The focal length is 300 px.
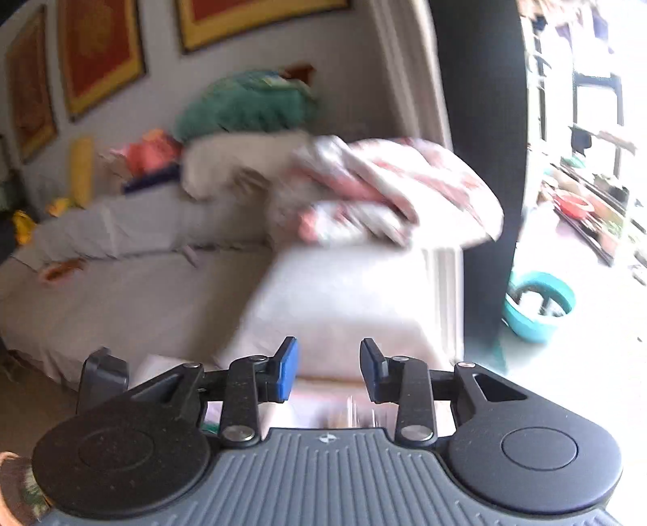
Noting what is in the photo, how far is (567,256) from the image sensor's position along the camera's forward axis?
1.458m

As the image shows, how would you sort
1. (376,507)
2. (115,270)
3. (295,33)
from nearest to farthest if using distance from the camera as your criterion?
(376,507) → (295,33) → (115,270)

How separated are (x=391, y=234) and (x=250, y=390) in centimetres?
41.6

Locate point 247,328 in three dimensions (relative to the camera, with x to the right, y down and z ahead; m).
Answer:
(-0.112, 0.079, 0.410)

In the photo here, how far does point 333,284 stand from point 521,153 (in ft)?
2.247

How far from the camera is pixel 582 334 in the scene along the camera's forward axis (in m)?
0.989

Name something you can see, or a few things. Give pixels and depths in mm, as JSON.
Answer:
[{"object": "grey sofa", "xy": [133, 291], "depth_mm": 903}, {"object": "teal basin", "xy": [540, 306], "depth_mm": 1131}, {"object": "cream pillow", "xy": [242, 158], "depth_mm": 836}, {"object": "pink-patterned blanket", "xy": [388, 190], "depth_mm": 469}, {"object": "green plush", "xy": [246, 103], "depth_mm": 784}]

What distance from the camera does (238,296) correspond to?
0.783 m

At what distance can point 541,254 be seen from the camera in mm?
1524

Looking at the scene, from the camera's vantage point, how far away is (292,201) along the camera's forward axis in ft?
1.983

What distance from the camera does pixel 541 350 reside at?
999 millimetres

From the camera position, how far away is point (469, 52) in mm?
530

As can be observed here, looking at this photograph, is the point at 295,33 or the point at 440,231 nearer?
the point at 440,231

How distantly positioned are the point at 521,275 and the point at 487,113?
85.3 cm

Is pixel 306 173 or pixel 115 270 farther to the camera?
pixel 115 270

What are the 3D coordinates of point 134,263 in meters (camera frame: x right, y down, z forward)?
(-0.820, -0.038, 1.092)

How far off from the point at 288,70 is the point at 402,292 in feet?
2.959

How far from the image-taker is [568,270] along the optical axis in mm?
1348
